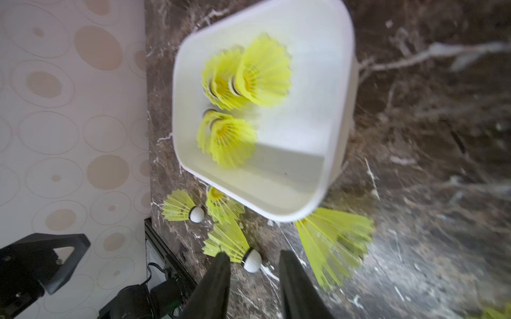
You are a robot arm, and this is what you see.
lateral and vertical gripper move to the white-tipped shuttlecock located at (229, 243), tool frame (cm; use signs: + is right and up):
-3.6, -11.9
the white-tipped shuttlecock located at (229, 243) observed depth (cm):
24.6
